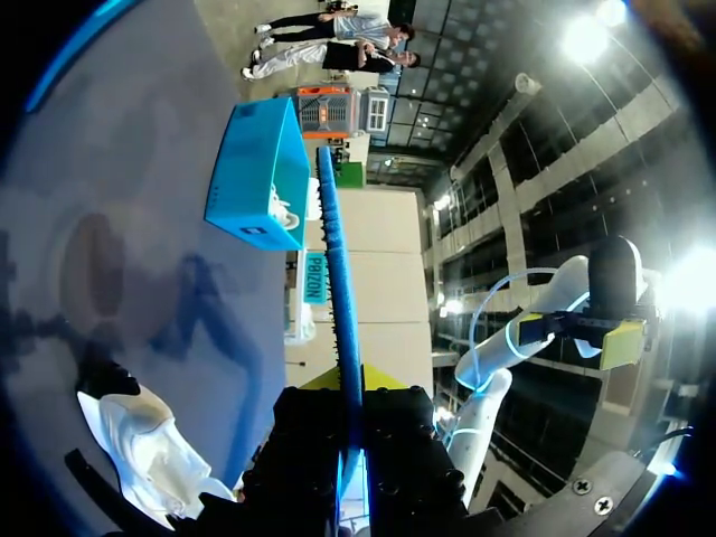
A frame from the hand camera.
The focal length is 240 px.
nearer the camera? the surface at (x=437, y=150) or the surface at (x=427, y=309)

surface at (x=427, y=309)

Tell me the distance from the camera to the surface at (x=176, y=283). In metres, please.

0.31

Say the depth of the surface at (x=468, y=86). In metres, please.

4.55

